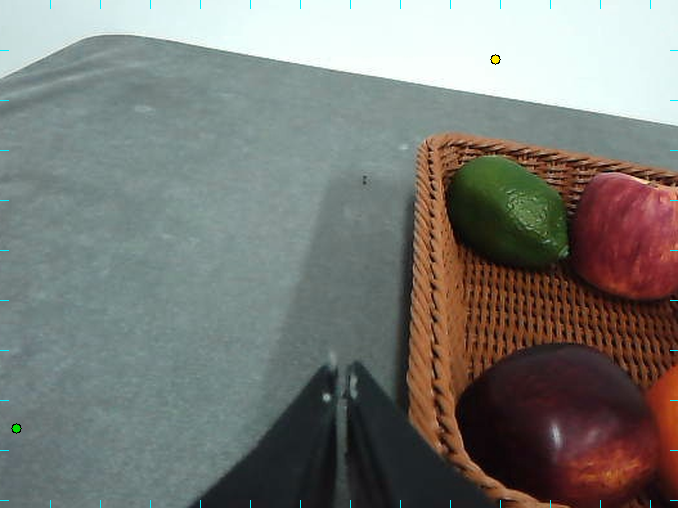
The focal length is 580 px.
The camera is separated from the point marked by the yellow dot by 68.1 cm.
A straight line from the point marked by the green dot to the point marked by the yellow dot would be 61.9 cm long.
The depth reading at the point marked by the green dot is 24.0 cm.
